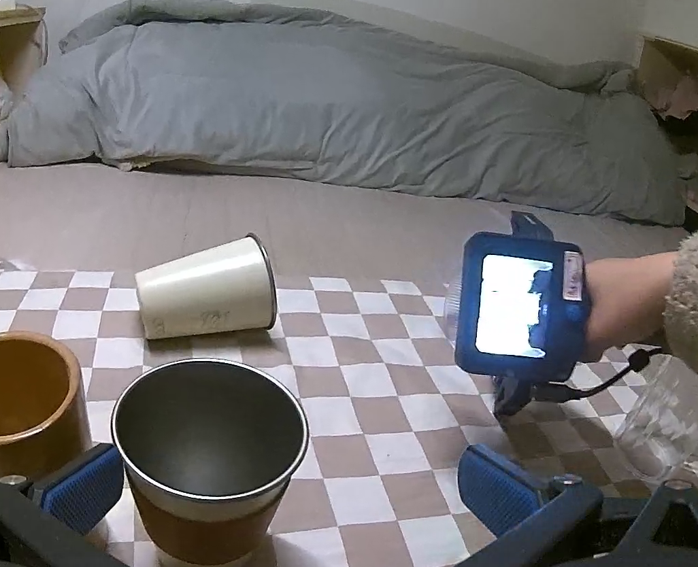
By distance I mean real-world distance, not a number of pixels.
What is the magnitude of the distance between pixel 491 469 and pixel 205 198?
0.842 metres

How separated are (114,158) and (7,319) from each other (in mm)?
630

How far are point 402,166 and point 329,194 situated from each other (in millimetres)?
196

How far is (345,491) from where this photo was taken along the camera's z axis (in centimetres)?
30.7

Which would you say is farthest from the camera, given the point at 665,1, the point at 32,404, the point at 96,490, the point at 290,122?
the point at 665,1

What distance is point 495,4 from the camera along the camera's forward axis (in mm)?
1374

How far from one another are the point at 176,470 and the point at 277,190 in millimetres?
806

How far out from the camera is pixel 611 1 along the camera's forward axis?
4.688 feet

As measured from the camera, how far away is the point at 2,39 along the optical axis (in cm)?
99.7

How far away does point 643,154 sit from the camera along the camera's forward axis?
1.367m

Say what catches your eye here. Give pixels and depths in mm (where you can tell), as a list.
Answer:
- cream metal cup [207, 291]: 383 mm
- grey duvet [326, 107]: 1049 mm
- brown ceramic cup [10, 399]: 200 mm
- checkered cloth [394, 379]: 420 mm
- brown sleeve [210, 523]: 183 mm
- glass [667, 426]

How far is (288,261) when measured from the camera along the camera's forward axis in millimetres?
743

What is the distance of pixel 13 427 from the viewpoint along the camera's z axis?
0.673 feet

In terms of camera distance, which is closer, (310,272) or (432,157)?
(310,272)

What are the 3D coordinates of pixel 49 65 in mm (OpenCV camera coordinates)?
(-606, -477, 854)

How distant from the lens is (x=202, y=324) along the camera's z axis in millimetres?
390

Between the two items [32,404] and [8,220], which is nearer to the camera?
[32,404]

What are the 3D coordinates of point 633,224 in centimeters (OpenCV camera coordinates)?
(83.9, -19.0, 131.9)
